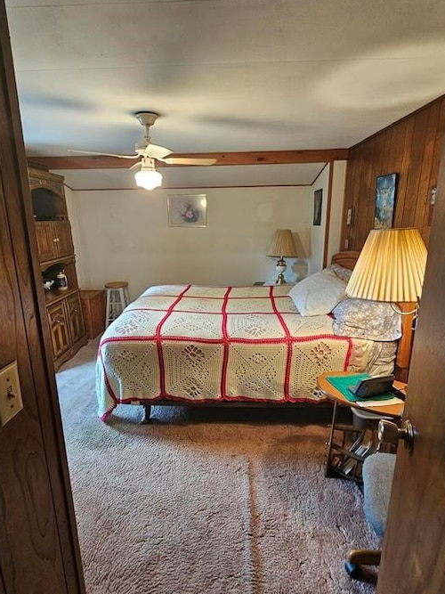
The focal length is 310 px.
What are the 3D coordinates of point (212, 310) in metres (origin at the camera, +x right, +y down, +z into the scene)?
(-0.09, 0.12, 2.91)

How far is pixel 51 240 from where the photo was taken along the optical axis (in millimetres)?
3516

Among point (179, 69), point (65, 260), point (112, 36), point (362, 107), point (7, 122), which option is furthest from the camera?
point (65, 260)

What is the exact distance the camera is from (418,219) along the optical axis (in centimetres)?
214

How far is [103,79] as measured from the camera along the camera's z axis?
1.59 meters

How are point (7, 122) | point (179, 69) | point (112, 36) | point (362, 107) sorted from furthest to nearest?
point (362, 107) > point (179, 69) > point (112, 36) > point (7, 122)

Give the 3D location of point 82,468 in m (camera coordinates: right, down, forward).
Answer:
(-0.91, 1.12, 2.07)

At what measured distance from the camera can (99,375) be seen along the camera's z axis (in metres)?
2.44

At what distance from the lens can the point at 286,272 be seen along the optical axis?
15.7 feet

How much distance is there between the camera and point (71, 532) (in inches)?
37.7

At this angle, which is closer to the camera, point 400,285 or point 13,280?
point 13,280

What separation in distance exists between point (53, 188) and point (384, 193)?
3544mm

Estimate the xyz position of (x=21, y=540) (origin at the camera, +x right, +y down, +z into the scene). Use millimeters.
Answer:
(-463, 559, 737)

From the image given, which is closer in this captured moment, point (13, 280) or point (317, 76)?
point (13, 280)

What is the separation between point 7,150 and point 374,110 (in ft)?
7.70

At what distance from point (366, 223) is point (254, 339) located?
165 centimetres

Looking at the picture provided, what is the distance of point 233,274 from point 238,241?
519 millimetres

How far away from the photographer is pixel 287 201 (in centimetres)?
453

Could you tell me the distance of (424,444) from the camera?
2.42ft

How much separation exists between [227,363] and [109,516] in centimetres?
113

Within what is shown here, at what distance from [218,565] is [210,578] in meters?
0.06

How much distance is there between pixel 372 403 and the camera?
1.68m

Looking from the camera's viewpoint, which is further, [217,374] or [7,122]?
[217,374]
